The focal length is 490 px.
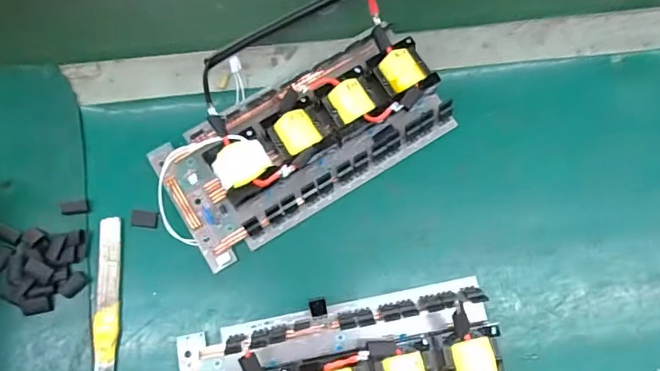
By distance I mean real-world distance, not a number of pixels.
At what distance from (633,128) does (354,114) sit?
304 mm

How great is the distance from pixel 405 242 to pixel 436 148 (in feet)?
0.338

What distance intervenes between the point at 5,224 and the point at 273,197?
26.5 centimetres

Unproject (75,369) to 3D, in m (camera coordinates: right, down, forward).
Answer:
(-0.236, 0.170, 0.450)

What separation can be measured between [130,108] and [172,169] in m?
0.089

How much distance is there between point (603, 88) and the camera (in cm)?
52.7

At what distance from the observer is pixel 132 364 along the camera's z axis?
0.453 meters

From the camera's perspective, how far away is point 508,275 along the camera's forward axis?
0.477 m

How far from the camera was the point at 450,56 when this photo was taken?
0.524m

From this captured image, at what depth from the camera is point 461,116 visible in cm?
51.0

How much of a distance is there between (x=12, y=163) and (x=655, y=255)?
2.169 feet

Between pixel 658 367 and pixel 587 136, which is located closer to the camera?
pixel 658 367

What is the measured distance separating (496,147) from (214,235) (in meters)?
0.303

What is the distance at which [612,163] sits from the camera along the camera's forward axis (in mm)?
512

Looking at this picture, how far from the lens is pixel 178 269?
46.8 cm

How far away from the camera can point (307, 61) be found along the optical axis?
52.5cm

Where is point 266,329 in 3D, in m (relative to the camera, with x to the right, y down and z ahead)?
(-0.059, 0.135, 0.455)

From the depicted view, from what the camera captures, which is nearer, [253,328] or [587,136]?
[253,328]

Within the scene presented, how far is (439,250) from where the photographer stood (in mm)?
473

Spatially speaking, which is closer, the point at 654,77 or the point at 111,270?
the point at 111,270

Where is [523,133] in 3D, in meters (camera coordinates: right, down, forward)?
(0.205, -0.055, 0.514)
